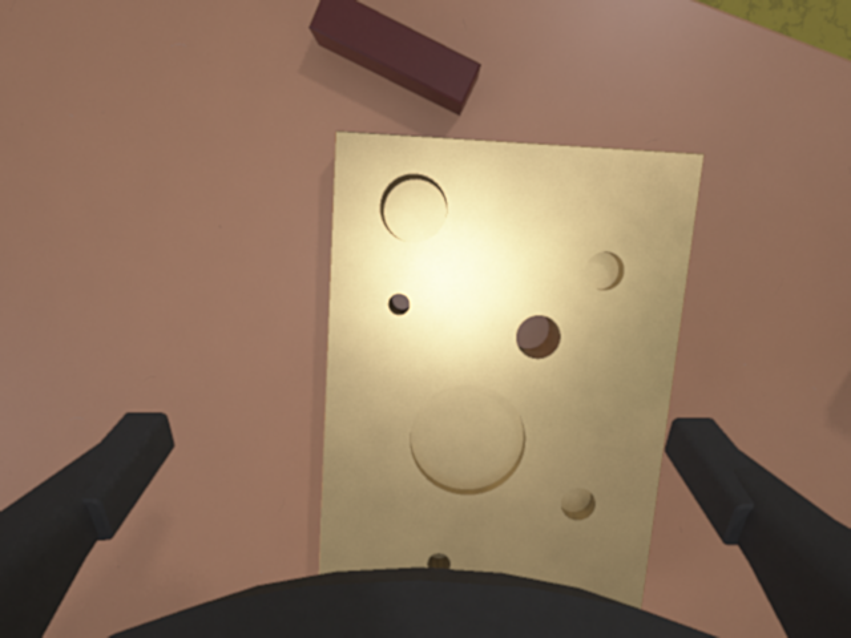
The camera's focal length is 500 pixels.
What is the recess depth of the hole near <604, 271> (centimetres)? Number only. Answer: 0.7
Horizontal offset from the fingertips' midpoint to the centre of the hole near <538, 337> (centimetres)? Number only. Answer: 4.3
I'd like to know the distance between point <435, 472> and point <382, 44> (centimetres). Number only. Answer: 16.7
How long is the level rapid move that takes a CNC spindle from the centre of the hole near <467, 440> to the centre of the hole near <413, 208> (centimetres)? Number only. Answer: 9.4
